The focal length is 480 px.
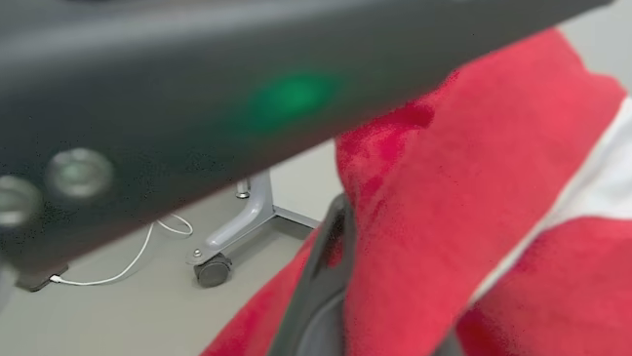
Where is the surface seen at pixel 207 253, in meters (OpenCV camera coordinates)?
(-0.193, 0.134, 0.873)

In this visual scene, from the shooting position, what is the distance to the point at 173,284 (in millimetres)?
906

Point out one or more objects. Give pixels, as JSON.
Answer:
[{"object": "fabric", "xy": [529, 223]}]

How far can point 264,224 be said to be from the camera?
105.5cm

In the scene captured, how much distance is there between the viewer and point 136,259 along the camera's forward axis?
981 mm

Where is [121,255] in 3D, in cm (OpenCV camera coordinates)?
(-38.7, 15.4, 99.3)

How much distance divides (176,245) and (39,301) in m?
0.25

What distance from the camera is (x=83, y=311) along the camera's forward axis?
86.0 cm

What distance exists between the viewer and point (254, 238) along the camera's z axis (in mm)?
1018

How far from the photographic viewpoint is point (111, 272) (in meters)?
0.95

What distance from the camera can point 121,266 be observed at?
3.152 feet

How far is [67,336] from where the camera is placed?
81.2 centimetres
